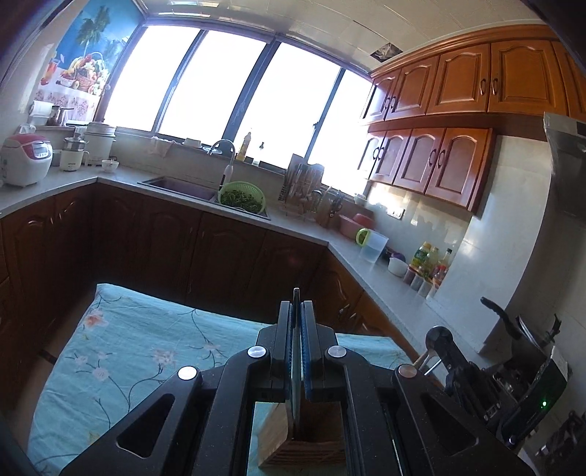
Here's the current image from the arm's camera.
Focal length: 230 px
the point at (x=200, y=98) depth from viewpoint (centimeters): 141
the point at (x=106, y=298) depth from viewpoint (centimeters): 33
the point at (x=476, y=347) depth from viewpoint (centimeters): 59
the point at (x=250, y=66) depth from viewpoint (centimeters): 139
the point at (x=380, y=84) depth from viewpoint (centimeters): 141
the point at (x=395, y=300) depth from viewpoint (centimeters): 81
